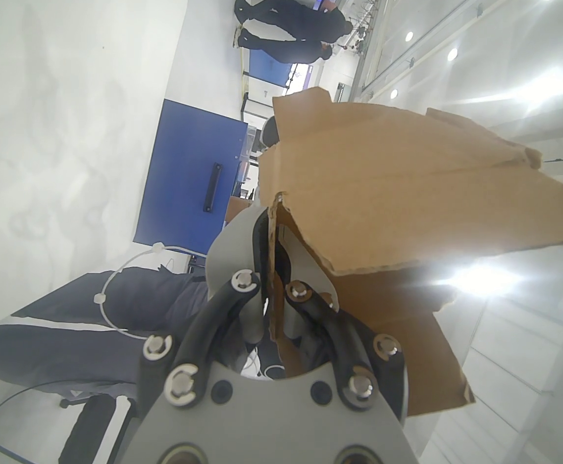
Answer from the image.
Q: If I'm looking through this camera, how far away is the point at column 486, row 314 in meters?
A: 4.4 m
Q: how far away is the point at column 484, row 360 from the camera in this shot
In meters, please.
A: 4.5 m
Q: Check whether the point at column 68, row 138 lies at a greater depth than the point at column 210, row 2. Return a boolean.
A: false
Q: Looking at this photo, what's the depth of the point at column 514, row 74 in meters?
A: 3.4 m
